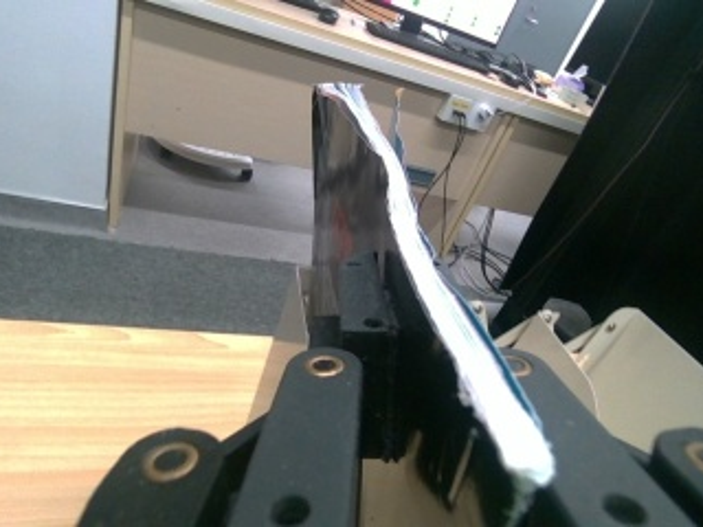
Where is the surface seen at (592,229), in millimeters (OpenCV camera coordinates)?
(752, -107, 1503)

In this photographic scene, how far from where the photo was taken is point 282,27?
1.26 metres

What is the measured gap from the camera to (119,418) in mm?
349

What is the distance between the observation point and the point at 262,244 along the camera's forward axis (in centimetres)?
172.7

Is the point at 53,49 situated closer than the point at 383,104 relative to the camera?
Yes

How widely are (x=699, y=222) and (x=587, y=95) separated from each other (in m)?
0.76

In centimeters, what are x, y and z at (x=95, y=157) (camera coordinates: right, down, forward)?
(-74.3, -30.9, 136.0)

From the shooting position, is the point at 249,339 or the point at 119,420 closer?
the point at 119,420

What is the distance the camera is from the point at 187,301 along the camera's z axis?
4.501ft

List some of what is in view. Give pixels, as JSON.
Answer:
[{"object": "magazine", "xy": [392, 198]}]

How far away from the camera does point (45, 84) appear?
3.978ft

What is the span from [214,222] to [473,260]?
109.4 cm

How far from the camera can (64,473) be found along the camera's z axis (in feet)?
1.00

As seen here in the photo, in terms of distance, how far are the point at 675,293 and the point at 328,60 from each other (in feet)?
4.04

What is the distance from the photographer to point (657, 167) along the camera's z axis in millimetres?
1396

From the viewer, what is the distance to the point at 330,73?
4.540 feet

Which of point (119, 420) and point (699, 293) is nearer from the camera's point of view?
point (119, 420)

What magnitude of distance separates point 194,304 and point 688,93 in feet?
4.83
